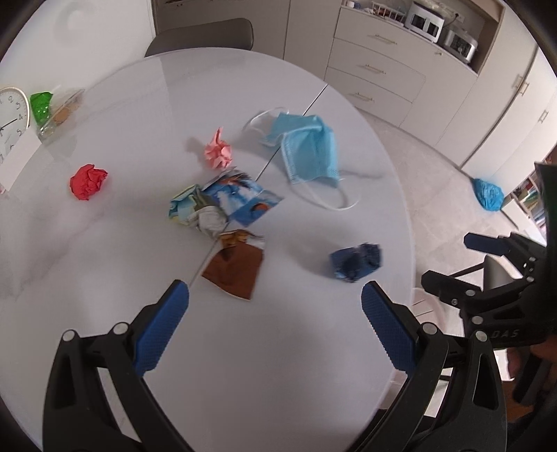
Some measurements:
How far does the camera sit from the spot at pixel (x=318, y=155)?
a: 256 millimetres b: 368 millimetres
a
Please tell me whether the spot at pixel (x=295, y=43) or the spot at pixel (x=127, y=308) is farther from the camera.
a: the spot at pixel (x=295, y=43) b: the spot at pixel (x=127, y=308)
a
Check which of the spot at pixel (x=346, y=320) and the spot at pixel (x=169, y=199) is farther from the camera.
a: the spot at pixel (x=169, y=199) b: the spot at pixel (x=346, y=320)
a
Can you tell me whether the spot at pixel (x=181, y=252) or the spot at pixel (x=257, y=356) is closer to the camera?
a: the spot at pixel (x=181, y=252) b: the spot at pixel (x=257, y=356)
b
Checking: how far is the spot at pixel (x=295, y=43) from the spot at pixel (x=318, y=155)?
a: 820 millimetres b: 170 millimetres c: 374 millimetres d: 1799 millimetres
d
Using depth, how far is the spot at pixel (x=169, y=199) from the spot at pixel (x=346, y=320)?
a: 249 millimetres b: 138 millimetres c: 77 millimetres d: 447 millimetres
a
